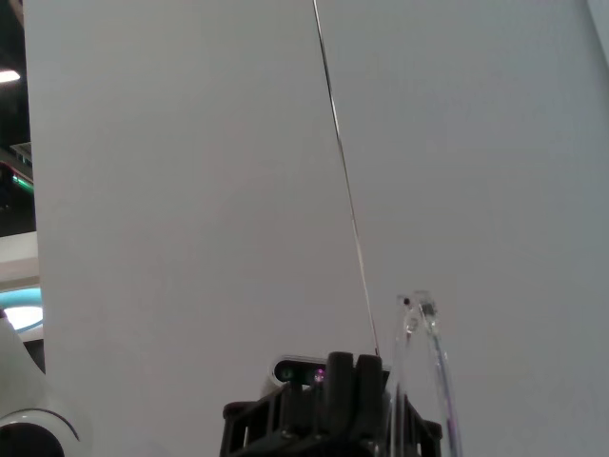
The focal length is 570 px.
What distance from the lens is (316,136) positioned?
2.508 feet

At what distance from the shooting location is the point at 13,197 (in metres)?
3.138

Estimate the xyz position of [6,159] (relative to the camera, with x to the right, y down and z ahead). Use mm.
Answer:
(-1604, -371, 3064)

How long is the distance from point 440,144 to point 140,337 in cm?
45.0

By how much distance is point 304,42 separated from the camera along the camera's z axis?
0.800 metres

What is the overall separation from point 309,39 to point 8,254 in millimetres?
2675

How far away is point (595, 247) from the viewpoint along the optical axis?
70.3cm

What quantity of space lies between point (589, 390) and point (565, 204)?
8.76 inches

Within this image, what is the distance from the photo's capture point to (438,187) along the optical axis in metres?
0.735

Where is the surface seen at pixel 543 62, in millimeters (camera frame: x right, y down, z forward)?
(308, -222, 770)

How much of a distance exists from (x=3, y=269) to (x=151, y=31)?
7.931 feet

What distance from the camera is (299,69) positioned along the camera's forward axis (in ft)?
2.595

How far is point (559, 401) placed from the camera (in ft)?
2.157

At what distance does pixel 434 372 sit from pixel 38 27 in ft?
2.407

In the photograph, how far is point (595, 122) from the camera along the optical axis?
74.5cm

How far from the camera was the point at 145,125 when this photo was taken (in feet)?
2.589

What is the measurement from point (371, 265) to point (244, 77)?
314 mm

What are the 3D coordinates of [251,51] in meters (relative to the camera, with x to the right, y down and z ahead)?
(-0.082, -0.247, 0.803)
